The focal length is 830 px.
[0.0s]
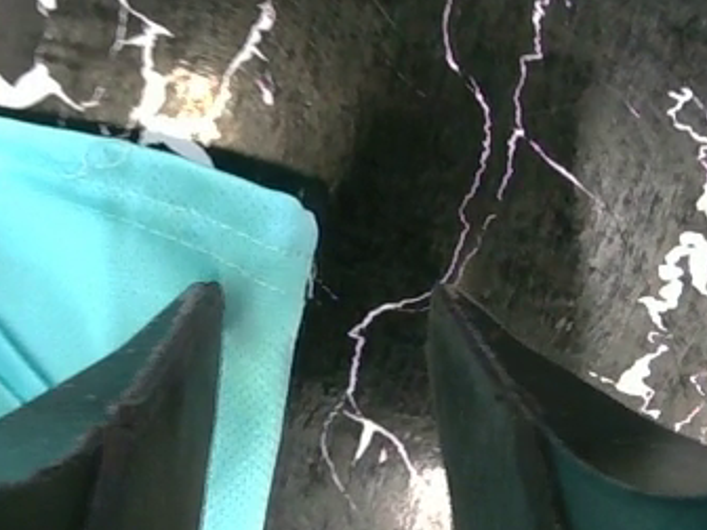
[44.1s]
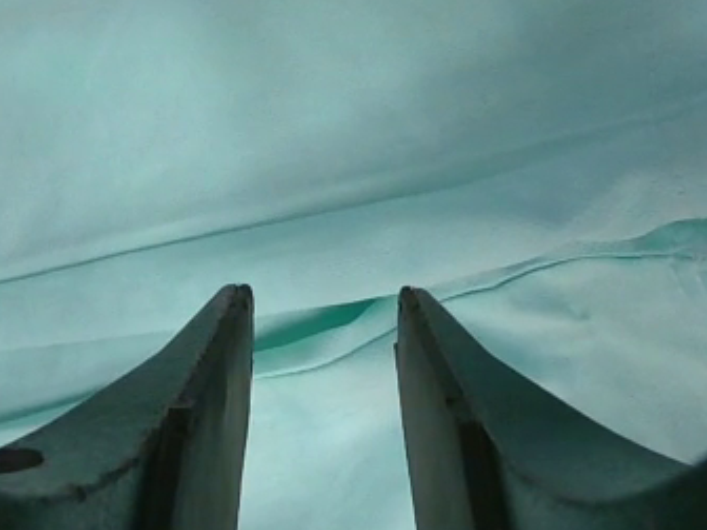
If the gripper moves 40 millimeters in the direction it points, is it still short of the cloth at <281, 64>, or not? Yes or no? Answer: yes
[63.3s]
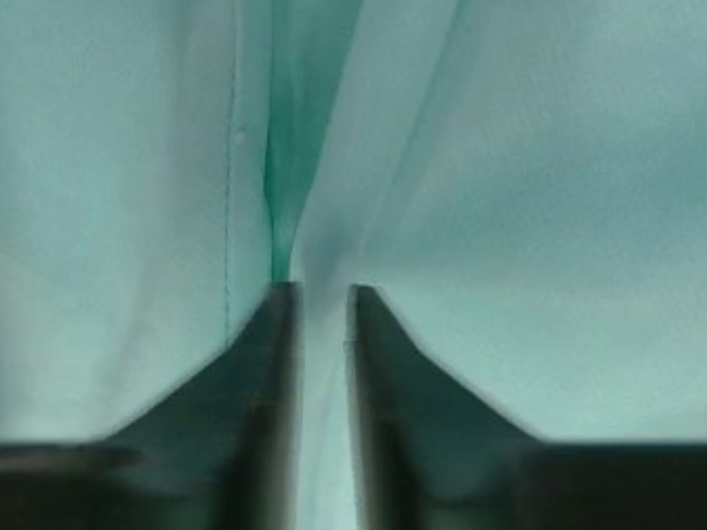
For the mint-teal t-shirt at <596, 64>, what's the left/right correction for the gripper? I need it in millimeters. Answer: Roughly 52 millimeters to the right.
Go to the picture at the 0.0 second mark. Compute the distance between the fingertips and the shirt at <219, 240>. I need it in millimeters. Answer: It measures 22 millimeters.
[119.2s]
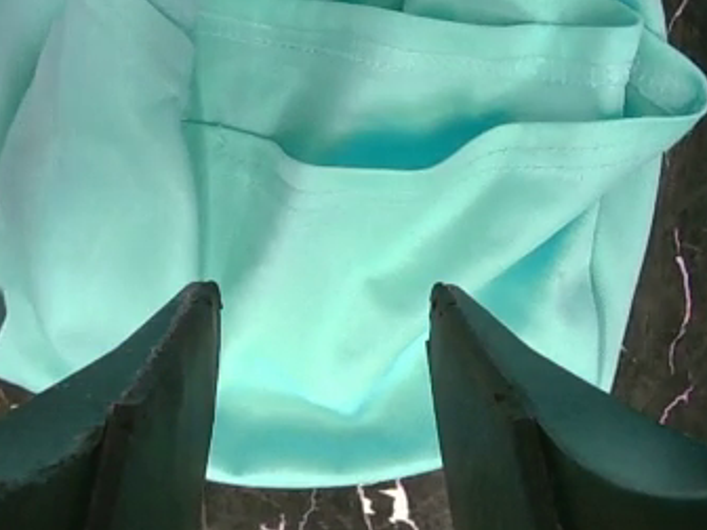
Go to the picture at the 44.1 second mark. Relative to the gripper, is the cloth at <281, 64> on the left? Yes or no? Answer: yes
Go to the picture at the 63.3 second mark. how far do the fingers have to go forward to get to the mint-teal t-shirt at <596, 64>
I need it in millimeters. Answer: Approximately 36 millimeters.
